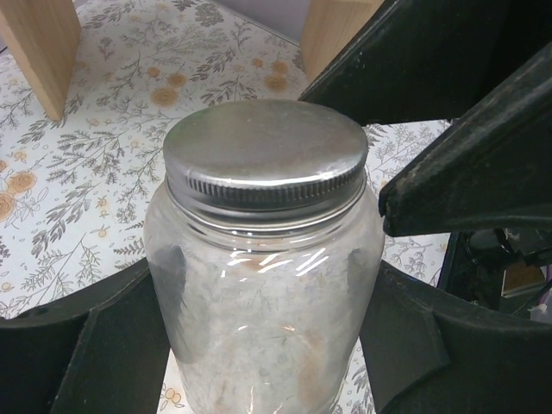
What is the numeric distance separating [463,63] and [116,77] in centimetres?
51.7

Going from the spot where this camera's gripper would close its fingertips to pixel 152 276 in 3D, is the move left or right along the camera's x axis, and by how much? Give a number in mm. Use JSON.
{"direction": "left", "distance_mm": 35}

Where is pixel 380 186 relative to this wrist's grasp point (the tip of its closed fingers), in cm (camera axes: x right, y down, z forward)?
(16.7, -5.3, 35.3)

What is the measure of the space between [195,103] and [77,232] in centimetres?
25.1

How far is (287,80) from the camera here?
1.879ft

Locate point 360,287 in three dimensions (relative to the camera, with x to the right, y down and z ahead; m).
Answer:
(0.024, 0.020, 0.088)

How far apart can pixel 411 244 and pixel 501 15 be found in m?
0.388

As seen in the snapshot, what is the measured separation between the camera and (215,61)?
562mm

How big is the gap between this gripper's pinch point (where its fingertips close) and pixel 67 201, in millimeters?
359

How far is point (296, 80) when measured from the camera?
57.6 cm

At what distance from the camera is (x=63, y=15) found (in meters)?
0.472

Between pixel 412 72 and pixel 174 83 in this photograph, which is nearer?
pixel 412 72

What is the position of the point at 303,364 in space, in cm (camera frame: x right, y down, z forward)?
(1.0, 4.4, 9.6)

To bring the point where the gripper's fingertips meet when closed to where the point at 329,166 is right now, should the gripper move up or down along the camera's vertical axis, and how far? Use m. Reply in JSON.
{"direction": "up", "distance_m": 0.027}

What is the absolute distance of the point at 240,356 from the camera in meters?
0.094

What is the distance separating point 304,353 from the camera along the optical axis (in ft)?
0.305

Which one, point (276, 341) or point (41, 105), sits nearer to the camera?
point (276, 341)

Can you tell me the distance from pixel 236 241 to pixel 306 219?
16 mm

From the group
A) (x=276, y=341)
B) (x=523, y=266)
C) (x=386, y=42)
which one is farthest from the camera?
(x=523, y=266)

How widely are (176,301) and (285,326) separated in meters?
0.032

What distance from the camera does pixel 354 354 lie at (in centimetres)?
38.6

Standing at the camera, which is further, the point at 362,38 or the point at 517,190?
the point at 362,38

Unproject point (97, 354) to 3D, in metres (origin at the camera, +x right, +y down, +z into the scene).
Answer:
(-0.039, 0.033, 0.075)

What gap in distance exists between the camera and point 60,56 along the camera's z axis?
46.2 centimetres

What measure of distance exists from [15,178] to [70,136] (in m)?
0.085

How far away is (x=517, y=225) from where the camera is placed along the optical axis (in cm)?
7.7

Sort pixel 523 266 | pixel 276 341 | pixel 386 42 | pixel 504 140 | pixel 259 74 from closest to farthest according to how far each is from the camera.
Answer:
pixel 504 140 < pixel 276 341 < pixel 386 42 < pixel 523 266 < pixel 259 74
